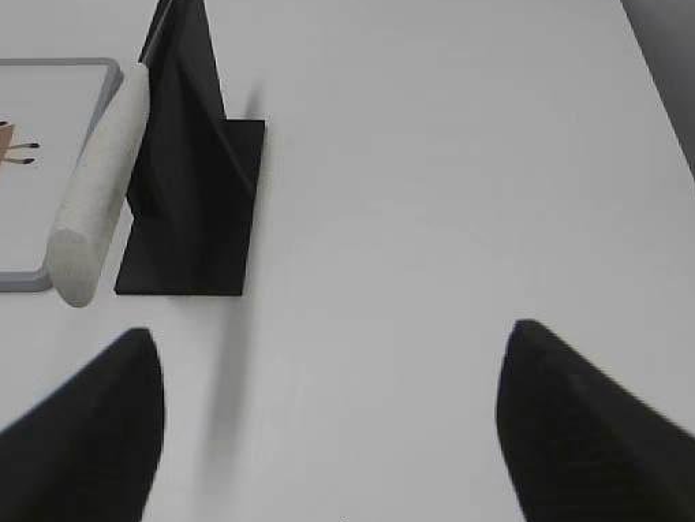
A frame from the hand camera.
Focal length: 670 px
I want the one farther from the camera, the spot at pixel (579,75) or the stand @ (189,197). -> The spot at pixel (579,75), by depth.
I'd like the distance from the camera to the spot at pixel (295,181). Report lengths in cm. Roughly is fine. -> Maybe 46 cm.
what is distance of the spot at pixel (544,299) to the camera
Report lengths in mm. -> About 407 mm.
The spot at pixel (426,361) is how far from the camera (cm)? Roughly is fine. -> Around 38 cm.
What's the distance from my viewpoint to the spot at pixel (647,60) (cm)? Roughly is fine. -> About 65 cm from the camera.
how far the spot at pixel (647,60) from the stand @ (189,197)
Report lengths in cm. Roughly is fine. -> Looks like 49 cm.
